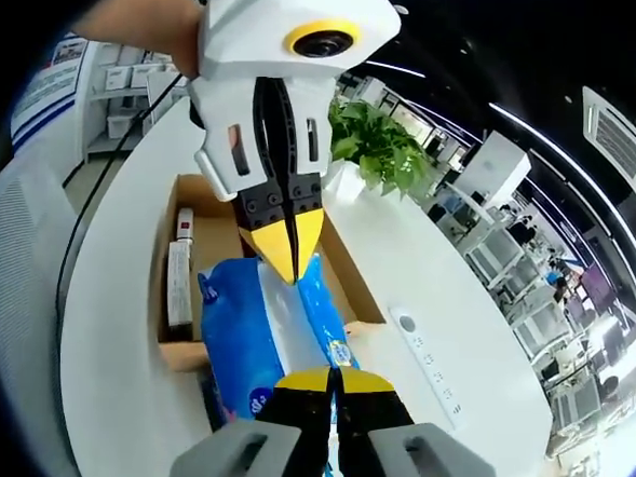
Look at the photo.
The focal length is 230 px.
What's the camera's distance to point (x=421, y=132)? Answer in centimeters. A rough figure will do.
525 centimeters

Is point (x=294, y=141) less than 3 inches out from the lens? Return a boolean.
false

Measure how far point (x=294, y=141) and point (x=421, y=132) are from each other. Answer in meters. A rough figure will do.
6.51 meters

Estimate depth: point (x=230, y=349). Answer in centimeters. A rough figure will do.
12 centimeters

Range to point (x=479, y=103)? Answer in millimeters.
3271 millimeters

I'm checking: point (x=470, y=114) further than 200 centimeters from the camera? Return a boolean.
true

